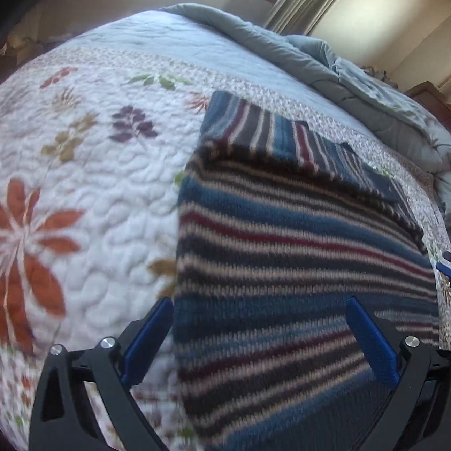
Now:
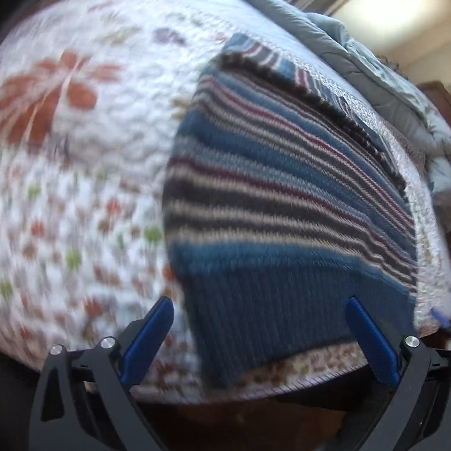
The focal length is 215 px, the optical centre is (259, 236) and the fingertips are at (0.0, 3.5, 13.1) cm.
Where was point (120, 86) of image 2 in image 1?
[83, 258]
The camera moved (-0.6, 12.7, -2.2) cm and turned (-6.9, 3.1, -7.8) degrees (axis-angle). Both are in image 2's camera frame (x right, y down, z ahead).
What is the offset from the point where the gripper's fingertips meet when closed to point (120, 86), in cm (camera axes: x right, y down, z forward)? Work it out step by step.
Match in image 1: (83, 258)
Lens distortion: too large to triangulate
Depth by eye ~ 13.6 cm
Right of the camera ~ -13.5 cm
Down from the camera ~ -14.5 cm
Offset = (right, down, depth) - fingertips = (-13.5, -14.5, 13.6) - (0.0, 3.5, 13.1) = (-13.5, -18.0, 0.5) cm
Is that point where the fingertips would close? no
